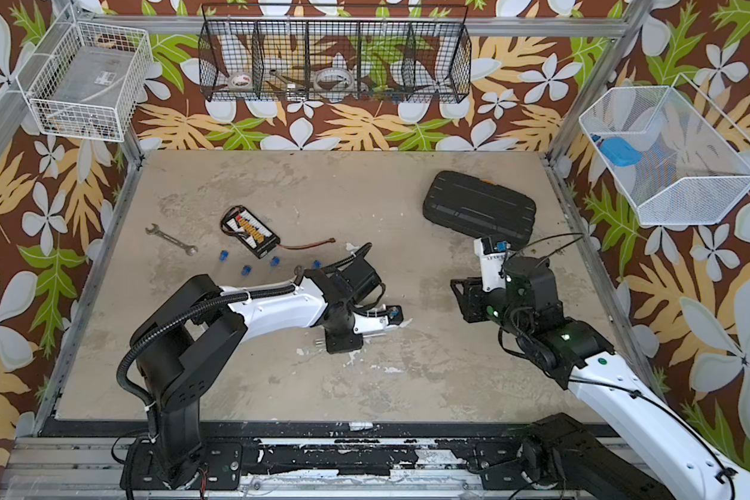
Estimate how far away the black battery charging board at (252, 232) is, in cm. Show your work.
Opposite edges: (232, 211), (273, 252)
True size ≈ 14.6 cm
Apparent size = √((273 − 232)² + (252 − 211)²) = 58 px
Focal length ≈ 440 px
Depth = focal length × true size / apparent size = 440 × 14.6 / 58 = 110.8 cm
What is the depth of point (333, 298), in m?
0.65
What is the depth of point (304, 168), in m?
1.21
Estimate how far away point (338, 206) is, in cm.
112.3
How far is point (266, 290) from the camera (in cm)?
57.4
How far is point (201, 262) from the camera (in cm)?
101.7
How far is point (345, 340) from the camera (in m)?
0.80
